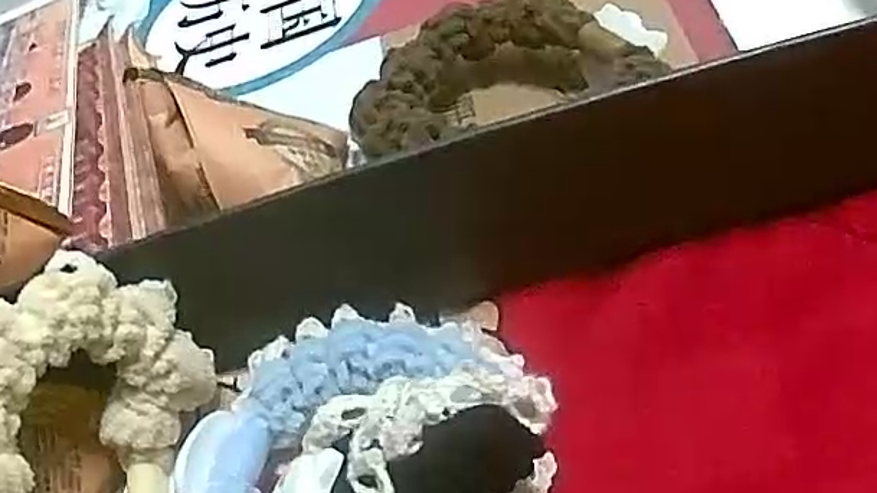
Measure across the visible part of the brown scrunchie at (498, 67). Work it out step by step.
Real size: about 6.0 cm
Edge pixels: (352, 105), (604, 26)
Size in pixels = sqrt((604 - 352)^2 + (105 - 26)^2) = 264 px
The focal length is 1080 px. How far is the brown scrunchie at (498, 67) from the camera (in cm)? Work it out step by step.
Distance from the camera = focal length * real size / size in pixels = 1080 * 6.0 / 264 = 24.5 cm
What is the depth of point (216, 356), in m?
0.225
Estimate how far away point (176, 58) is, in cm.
31.6
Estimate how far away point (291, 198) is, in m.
0.198
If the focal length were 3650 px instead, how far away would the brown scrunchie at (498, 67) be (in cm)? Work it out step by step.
Distance from the camera = focal length * real size / size in pixels = 3650 * 6.0 / 264 = 83.0 cm
